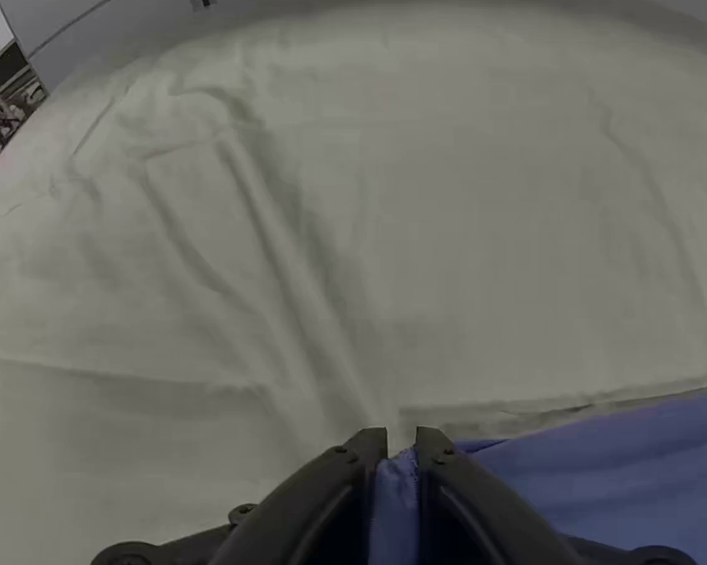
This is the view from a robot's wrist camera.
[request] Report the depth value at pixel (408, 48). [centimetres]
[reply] I'd say 29.6 centimetres.
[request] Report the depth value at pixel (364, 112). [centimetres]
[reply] I'd say 24.7 centimetres.
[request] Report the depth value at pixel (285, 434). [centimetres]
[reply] I'd say 14.9 centimetres.
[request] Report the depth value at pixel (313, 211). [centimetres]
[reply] I'd say 20.6 centimetres.
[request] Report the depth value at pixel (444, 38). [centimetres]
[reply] I'd say 30.3 centimetres.
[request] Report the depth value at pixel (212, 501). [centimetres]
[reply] I'd say 13.9 centimetres.
